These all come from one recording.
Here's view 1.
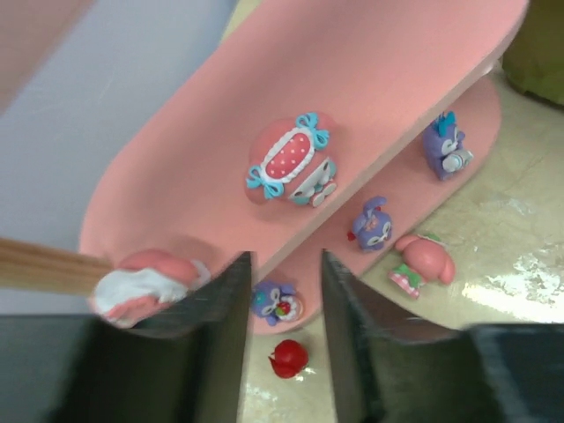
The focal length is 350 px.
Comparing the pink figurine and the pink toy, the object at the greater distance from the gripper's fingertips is the pink figurine.
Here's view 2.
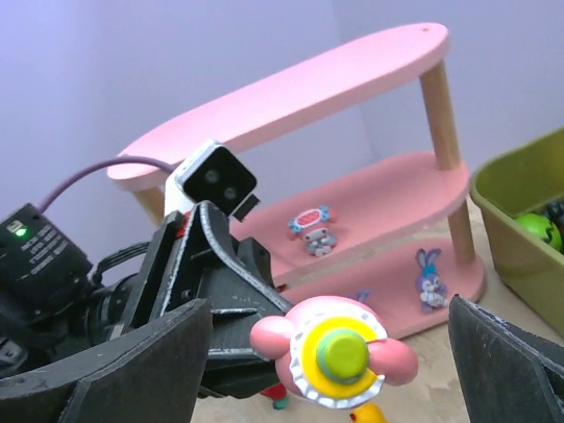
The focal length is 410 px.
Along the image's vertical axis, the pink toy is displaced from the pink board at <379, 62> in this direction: down.
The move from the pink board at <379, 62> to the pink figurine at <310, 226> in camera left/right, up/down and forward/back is 7.1 cm left, 15.9 cm down and 4.7 cm forward.
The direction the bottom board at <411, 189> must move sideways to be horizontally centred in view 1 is left.
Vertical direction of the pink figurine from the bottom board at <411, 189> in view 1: down
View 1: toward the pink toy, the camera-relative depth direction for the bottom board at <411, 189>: closer
